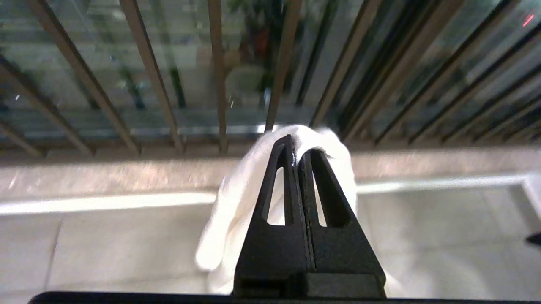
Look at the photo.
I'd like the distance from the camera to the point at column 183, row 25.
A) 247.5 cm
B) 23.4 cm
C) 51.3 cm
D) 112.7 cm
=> C)
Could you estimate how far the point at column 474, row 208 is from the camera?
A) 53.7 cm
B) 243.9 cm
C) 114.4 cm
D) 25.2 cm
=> C)
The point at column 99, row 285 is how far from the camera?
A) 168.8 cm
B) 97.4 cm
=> B)
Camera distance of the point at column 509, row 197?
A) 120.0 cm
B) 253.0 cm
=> A)
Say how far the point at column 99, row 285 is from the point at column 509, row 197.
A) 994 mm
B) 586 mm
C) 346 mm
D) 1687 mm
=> D)
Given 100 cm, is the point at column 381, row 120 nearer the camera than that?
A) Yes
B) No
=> A)
